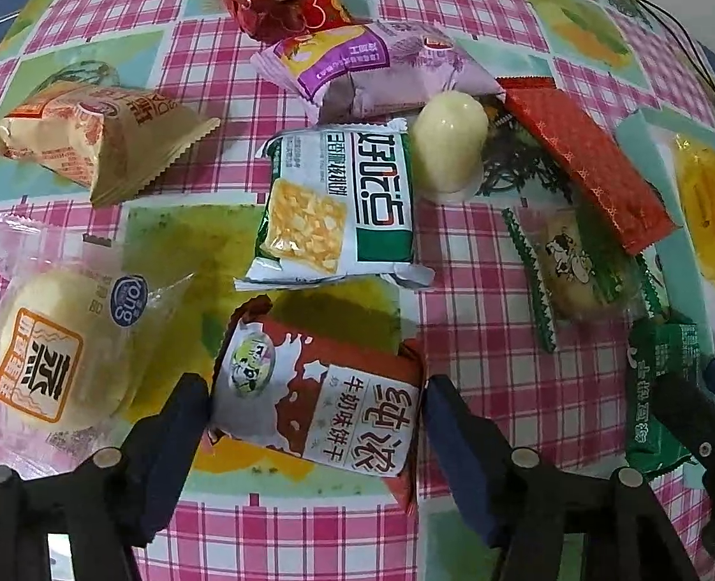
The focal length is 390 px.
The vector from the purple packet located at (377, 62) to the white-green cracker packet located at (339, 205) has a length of 0.066 m.
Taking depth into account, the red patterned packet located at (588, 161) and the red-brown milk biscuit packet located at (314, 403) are 0.166 m apart.
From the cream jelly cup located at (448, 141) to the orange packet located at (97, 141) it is 0.132 m.
